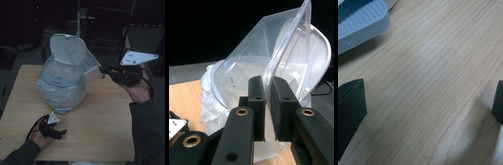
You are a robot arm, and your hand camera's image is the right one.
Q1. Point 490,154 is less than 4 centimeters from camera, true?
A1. no

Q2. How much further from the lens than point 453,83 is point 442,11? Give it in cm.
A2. Close to 3.3 centimeters.

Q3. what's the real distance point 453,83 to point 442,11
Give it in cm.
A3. approx 7.6 centimeters

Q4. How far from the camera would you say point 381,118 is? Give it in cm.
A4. I'd say 9.6 centimeters.

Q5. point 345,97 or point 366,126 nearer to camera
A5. That would be point 345,97.

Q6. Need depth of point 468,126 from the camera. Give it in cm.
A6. 9.6 centimeters.

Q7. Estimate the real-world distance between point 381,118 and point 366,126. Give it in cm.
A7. The distance is about 1.1 centimeters.

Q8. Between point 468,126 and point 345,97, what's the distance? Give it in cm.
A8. Close to 7.4 centimeters.

